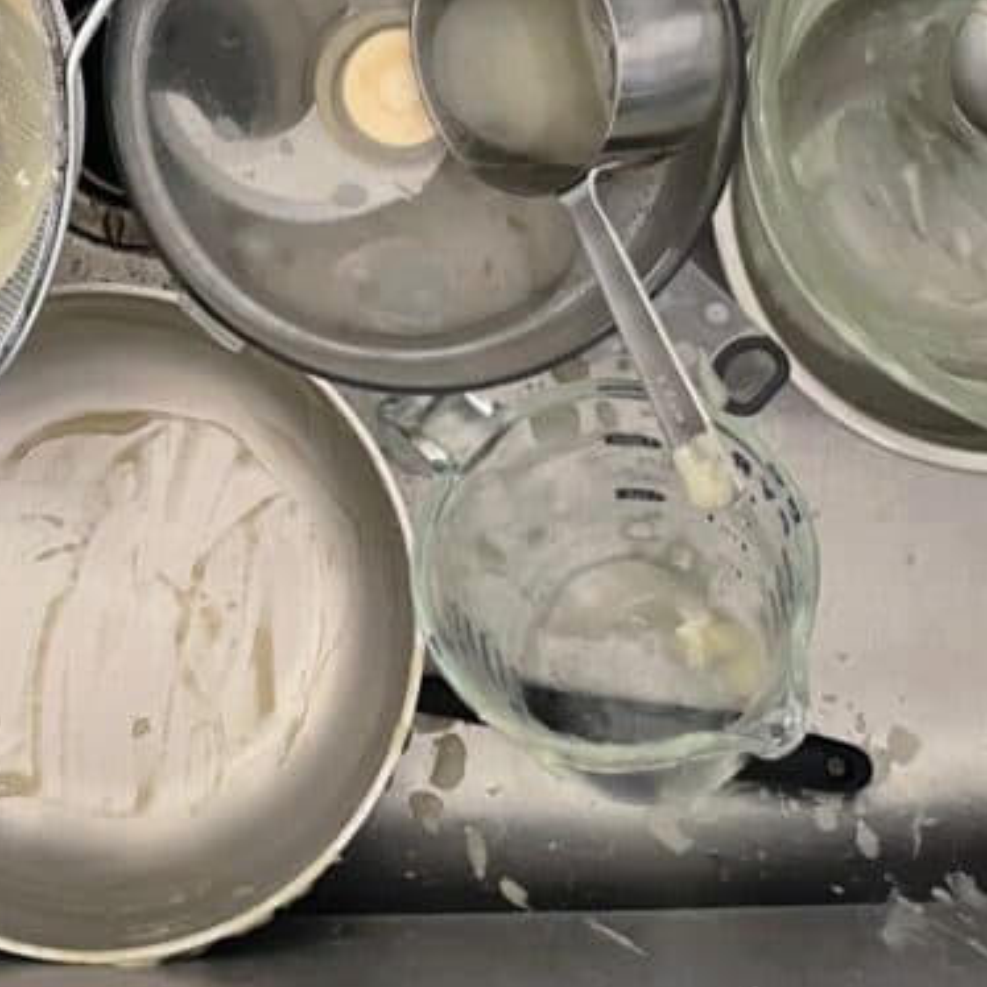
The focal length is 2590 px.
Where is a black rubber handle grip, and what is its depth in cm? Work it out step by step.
Position in the image: (753, 774)
Opposite edges: (418, 703), (877, 774)
Size in the image = √((877 − 418)² + (774 − 703)²) = 464 px
Physical size ≈ 13.9 cm
Depth = focal length × physical size ÷ size in the image = 2590 × 13.9 ÷ 464 = 77.6 cm
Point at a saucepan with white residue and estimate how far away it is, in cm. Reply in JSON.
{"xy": [30, 668], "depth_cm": 79.3}
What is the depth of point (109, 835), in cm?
78.4
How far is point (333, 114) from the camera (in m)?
0.77
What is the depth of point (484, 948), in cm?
76.5
